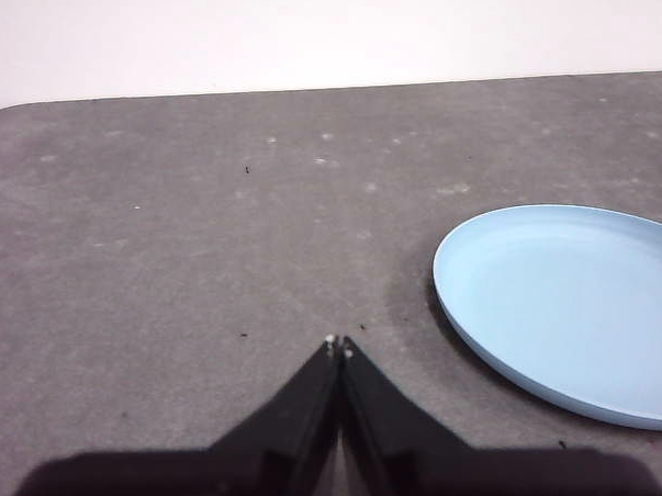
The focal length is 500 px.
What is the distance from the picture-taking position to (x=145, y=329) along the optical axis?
305mm

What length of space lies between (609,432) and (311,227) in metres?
0.249

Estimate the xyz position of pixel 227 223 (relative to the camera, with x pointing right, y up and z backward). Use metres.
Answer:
(-0.085, 0.020, -0.412)

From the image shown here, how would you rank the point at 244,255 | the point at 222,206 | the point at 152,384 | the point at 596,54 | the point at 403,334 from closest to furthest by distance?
the point at 152,384
the point at 403,334
the point at 244,255
the point at 222,206
the point at 596,54

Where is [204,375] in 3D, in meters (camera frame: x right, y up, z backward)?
(-0.069, -0.070, -0.274)

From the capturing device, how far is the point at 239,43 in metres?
0.690

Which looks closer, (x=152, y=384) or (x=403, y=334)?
(x=152, y=384)

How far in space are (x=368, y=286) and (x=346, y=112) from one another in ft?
1.211

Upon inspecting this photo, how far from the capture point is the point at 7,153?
1.783 ft

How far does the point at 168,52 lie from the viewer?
0.684 metres

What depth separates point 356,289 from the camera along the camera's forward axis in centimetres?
33.7

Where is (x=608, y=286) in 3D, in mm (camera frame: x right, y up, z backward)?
(183, -26, -327)

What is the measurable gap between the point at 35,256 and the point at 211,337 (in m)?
0.170

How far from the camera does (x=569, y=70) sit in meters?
0.774

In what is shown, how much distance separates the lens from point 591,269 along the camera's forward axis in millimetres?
344

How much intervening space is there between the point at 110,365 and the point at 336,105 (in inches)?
19.04

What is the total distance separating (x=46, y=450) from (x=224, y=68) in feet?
1.911

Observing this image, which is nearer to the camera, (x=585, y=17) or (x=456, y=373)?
(x=456, y=373)

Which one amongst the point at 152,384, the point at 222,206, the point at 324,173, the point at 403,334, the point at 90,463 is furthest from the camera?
the point at 324,173

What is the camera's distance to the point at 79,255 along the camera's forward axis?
374 mm

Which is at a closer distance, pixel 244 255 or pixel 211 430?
pixel 211 430

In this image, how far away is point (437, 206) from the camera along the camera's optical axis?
1.424 ft

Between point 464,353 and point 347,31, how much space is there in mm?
555
